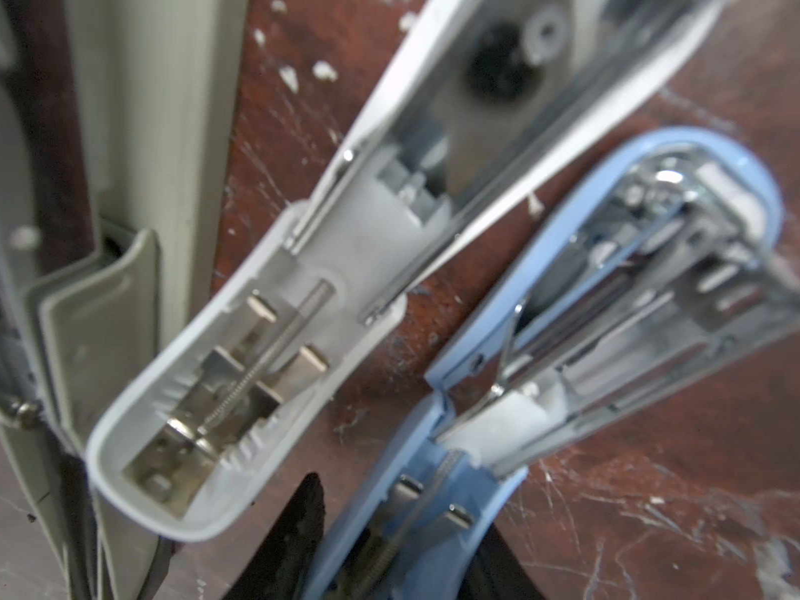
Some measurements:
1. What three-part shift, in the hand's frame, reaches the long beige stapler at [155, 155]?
Left: 4 centimeters, up: 8 centimeters, back: 0 centimeters
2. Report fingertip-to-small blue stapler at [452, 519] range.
Roughly 3 centimeters
